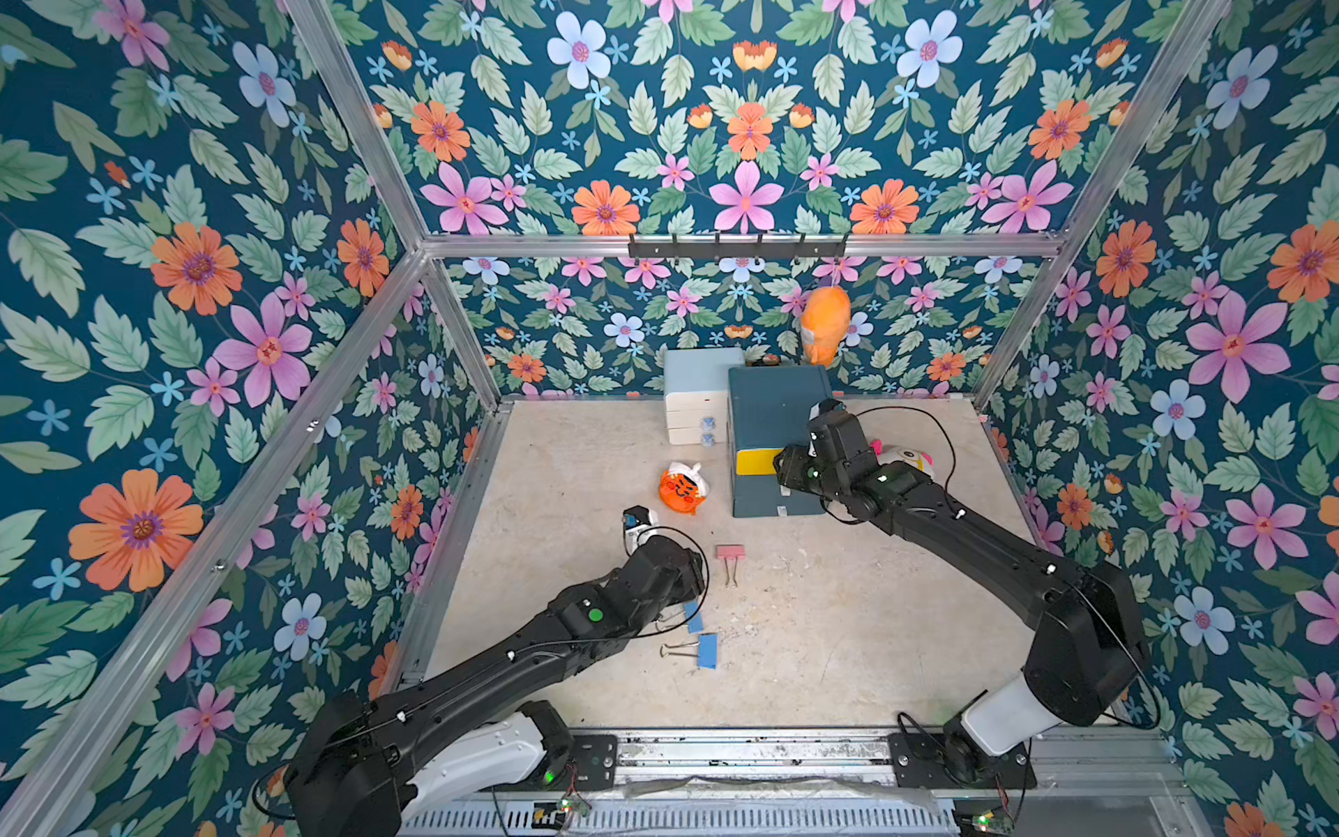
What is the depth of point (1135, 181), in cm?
81.9
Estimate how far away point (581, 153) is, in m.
0.836
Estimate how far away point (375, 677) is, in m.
0.855
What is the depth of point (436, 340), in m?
1.051
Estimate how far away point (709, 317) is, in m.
1.098
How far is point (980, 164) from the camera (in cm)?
85.8
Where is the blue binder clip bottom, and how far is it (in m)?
(708, 654), 0.850 m
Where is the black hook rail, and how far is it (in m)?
(673, 250), 0.939 m
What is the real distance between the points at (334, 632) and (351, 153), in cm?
74.0
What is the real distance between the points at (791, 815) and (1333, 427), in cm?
80.0
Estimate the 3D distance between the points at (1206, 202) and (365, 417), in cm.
129.5
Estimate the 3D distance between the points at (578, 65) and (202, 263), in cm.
54.1
